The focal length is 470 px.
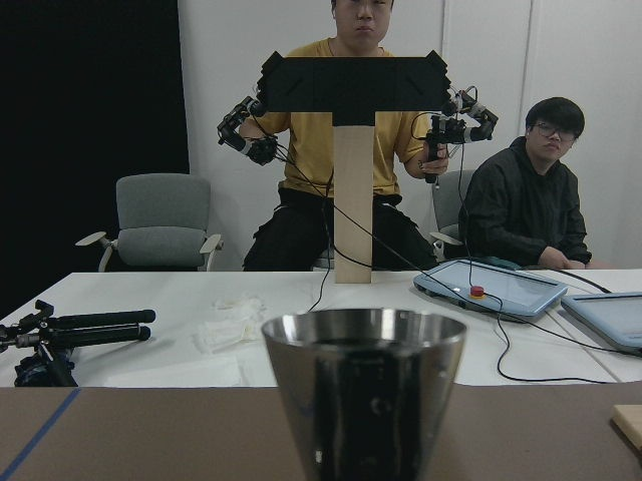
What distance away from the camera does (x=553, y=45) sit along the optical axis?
2.27m

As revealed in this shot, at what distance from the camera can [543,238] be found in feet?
6.00

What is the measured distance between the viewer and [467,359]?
84.3 cm

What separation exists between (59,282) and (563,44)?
94.29 inches

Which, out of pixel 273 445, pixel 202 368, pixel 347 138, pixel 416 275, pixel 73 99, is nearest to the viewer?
pixel 273 445

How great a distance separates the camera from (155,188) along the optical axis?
2.12 metres

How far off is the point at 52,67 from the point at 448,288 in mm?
2000

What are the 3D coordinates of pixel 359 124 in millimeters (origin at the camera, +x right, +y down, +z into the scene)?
(88, -275, 1083)

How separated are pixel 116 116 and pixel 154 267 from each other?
719 millimetres

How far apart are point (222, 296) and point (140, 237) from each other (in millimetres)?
1166

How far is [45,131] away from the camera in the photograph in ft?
7.03

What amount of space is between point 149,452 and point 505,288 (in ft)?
2.80

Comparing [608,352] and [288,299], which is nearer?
[608,352]

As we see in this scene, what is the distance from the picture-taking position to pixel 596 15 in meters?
2.24

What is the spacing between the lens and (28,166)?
7.153 feet

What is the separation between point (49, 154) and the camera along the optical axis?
2172 millimetres

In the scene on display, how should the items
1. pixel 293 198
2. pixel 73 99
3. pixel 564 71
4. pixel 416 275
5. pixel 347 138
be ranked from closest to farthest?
pixel 347 138
pixel 416 275
pixel 293 198
pixel 73 99
pixel 564 71

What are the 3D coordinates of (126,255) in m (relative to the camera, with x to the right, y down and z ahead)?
(-0.883, 0.054, 2.116)

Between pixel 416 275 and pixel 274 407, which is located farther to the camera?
pixel 416 275

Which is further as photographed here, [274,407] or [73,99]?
[73,99]

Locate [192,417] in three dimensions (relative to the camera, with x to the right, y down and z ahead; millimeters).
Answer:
(-149, 201, 537)

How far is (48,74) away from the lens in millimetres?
2076

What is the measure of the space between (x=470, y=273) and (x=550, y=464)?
2.407ft
